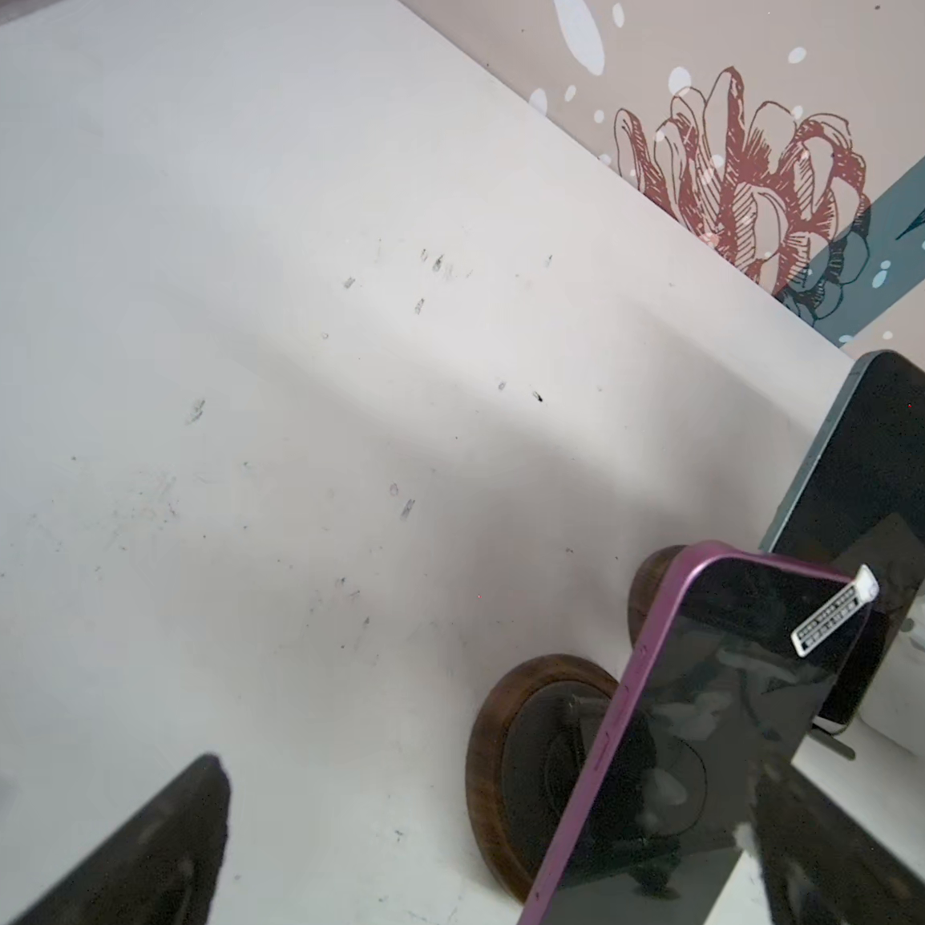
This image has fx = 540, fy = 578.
is the purple-edged phone more right than the gripper fingers
(yes/no)

Yes.

if the hand moves 20 mm straight ahead, does it still fall short of the purple-edged phone
(yes/no)

Yes.

